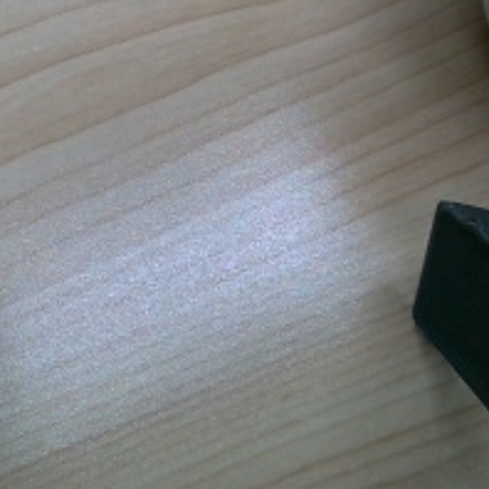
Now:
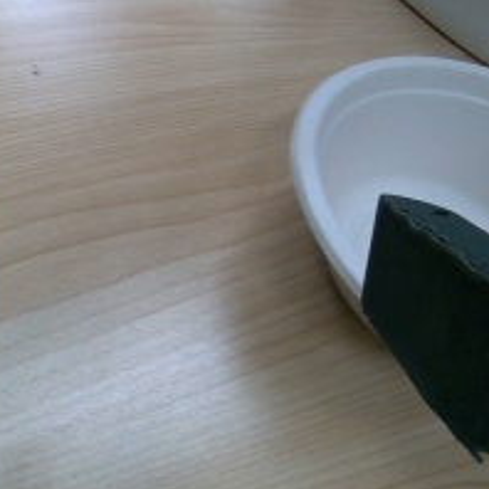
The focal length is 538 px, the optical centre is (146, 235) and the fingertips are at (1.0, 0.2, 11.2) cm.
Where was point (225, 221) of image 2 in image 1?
out of view
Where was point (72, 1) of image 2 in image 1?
out of view
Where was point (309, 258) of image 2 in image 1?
[473, 29]
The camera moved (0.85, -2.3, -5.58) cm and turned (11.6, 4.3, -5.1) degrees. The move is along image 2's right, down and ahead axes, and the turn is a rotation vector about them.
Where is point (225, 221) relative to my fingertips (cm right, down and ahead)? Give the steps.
Match in image 1: out of view, so can't triangulate
Depth: about 20.2 cm
Right of the camera = (x - centre x) * depth / focal length = (225 - 146) * 20.2 / 538 = 3.0 cm
Down from the camera = (y - centre y) * depth / focal length = (221 - 235) * 20.2 / 538 = -0.5 cm
Offset = (right, down, depth) - fingertips = (3.0, -0.5, 20.2) - (1.0, 0.2, 11.2) = (2.0, -0.7, 9.0) cm
Is that point where the fingertips would close? no
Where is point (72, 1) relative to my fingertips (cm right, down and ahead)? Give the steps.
Match in image 1: out of view, so can't triangulate
Depth: about 27.1 cm
Right of the camera = (x - centre x) * depth / focal length = (72 - 146) * 27.1 / 538 = -3.7 cm
Down from the camera = (y - centre y) * depth / focal length = (1 - 235) * 27.1 / 538 = -11.8 cm
Offset = (right, down, depth) - fingertips = (-3.7, -11.8, 27.1) - (1.0, 0.2, 11.2) = (-4.7, -12.0, 15.9) cm
Is that point where the fingertips would close? no
